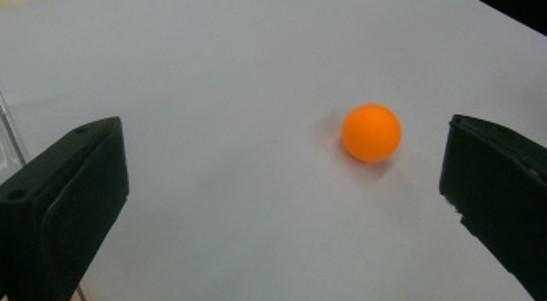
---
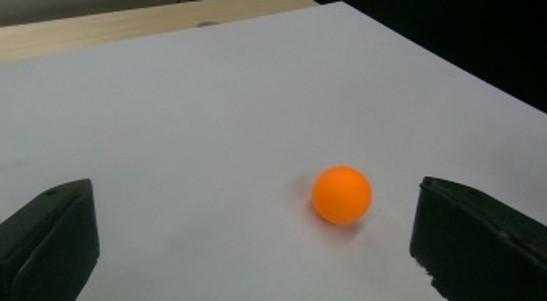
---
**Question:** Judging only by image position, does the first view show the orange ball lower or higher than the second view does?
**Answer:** Higher.

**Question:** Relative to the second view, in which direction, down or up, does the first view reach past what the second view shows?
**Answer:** Down.

